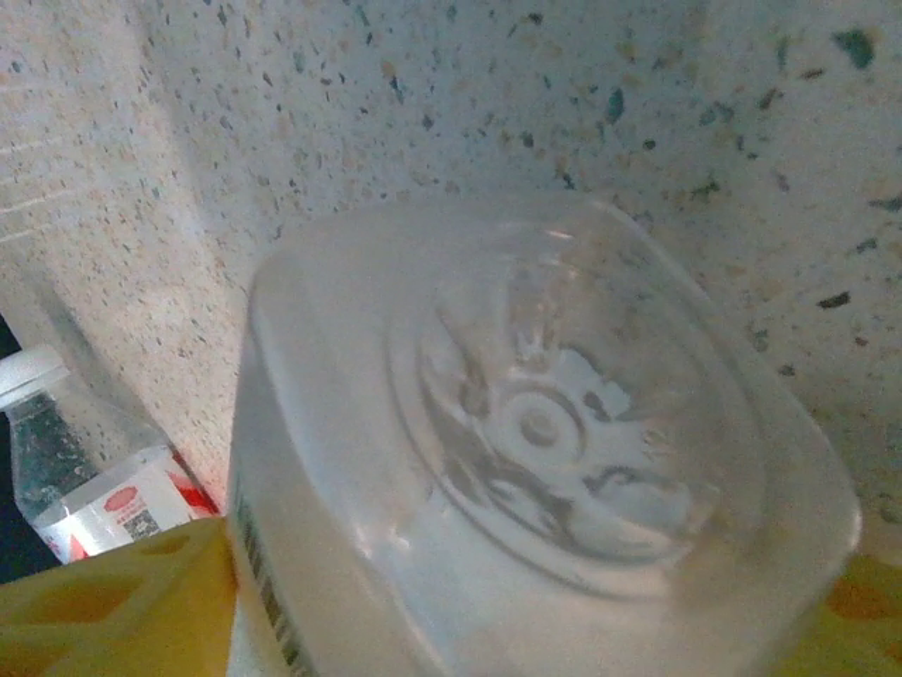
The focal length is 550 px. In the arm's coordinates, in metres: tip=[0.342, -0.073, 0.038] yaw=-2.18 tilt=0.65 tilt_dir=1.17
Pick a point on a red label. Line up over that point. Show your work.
Red label: pixel (123, 497)
Spot straight below the gripper: (544, 451)
Error right in the picture ≈ -0.187 m
Error up in the picture ≈ -0.111 m
Picture right, in the arm's axes = (cos(yaw), sin(yaw)) = (cos(-2.18), sin(-2.18)) = (-0.572, -0.820)
Picture up, in the arm's axes = (-sin(yaw), cos(yaw)) = (0.820, -0.572)
Move = error right · picture right + error up · picture up = -0.187 · (-0.572, -0.820) + (-0.111) · (0.820, -0.572) = (0.016, 0.217) m
Target = tip + move = (0.342, -0.073) + (0.016, 0.217) = (0.358, 0.144) m
Distance to move = √(0.016² + 0.217²) = 0.218 m
Lined up to begin with (within 0.02 m)? 0.218 ≥ 0.02, so no
